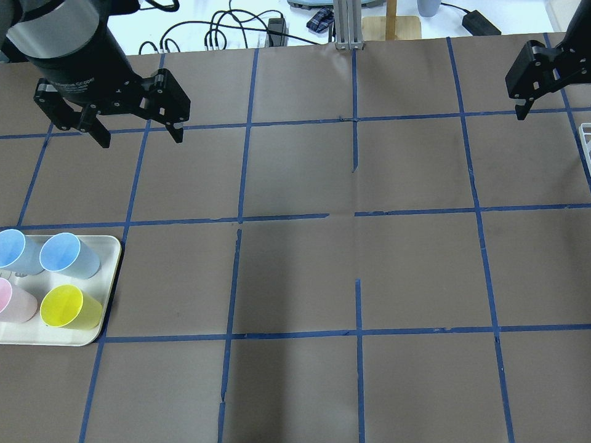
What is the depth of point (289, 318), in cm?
80.2
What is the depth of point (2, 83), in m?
1.093
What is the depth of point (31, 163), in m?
0.987
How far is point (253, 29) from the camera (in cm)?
121.8
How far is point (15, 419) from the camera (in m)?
0.757
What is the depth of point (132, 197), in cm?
93.5
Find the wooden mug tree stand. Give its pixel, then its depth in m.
(391, 26), 1.137 m
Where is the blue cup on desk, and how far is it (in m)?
(427, 8), 1.181 m
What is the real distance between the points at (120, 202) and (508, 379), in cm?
84.9
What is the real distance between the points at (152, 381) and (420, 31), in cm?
105.5
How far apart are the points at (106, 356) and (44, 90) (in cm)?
53.6
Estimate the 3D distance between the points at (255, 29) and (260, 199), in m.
0.589
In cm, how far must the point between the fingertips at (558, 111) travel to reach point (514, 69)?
9.6
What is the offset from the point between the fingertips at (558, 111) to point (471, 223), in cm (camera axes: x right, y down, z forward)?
-0.6, 13.7, 34.2
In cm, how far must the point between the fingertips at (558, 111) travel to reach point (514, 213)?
37.4
